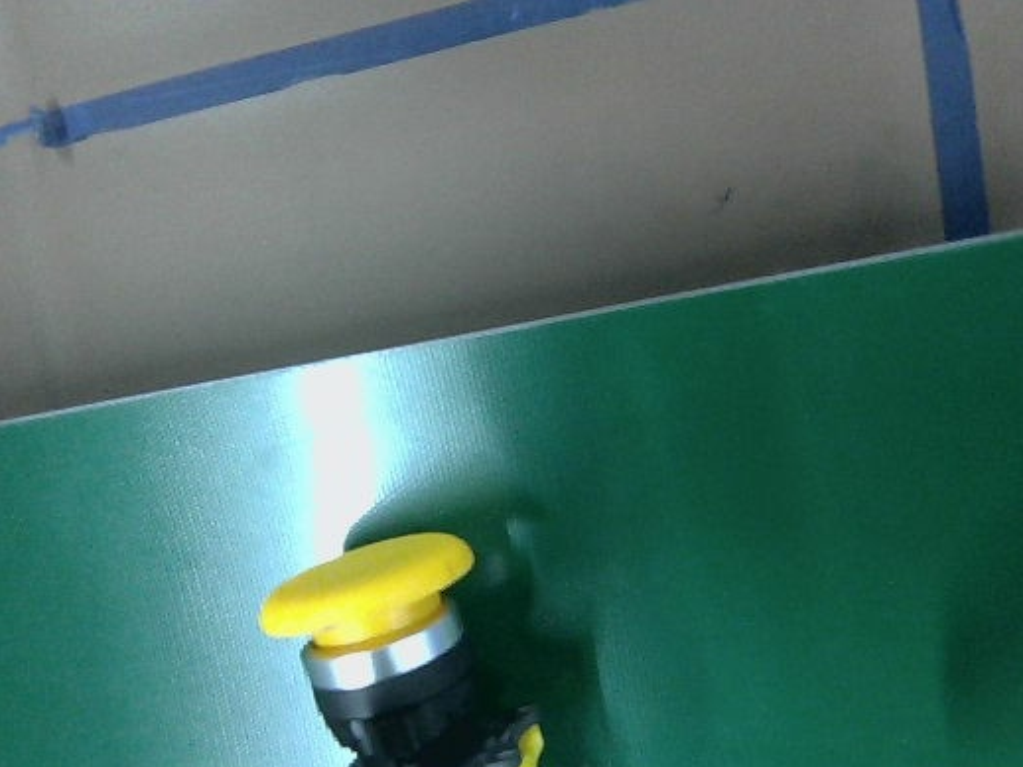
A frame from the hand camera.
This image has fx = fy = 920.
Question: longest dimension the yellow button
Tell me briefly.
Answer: About 4 cm.

